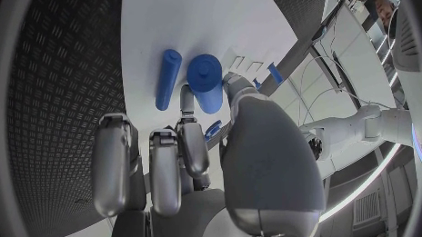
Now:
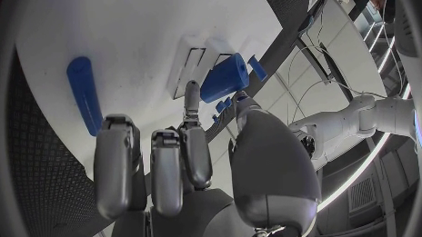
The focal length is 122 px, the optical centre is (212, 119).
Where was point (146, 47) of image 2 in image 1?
[208, 51]
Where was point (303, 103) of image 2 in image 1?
[313, 109]
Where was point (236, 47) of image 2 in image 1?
[261, 56]
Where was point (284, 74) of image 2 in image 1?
[296, 81]
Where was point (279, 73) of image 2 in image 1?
[292, 78]
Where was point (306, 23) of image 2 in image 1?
[319, 33]
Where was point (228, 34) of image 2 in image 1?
[257, 46]
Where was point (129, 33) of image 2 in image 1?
[202, 40]
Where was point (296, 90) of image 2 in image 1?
[307, 96]
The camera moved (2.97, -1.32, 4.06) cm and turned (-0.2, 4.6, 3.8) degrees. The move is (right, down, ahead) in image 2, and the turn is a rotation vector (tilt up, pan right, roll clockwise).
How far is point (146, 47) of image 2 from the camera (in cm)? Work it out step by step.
Same point in image 1: (208, 51)
Lens distortion: too large to triangulate
Depth by eye ≈ 7.4 cm
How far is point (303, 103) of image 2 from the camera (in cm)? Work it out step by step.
Same point in image 1: (313, 109)
Lens distortion: too large to triangulate
Depth by eye ≈ 118.1 cm
